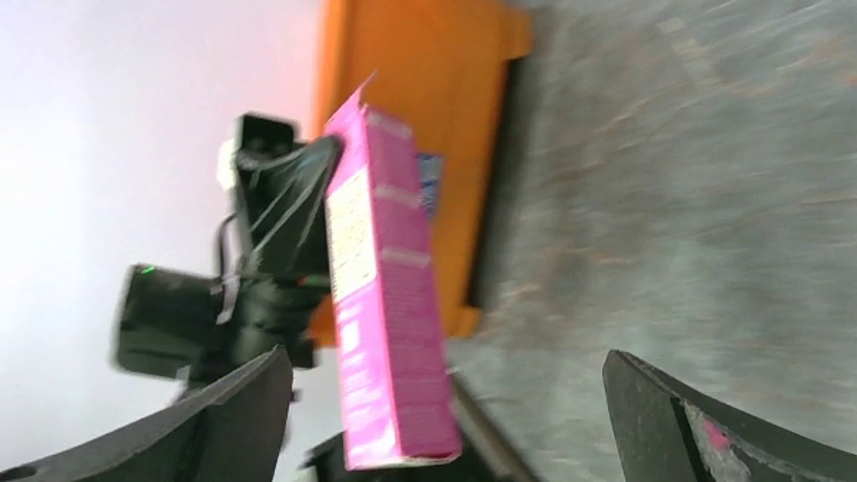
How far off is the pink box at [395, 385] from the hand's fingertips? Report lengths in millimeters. 77
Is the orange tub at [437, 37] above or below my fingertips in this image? above
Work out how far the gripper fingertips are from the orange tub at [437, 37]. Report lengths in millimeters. 376
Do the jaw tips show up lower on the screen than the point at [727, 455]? no
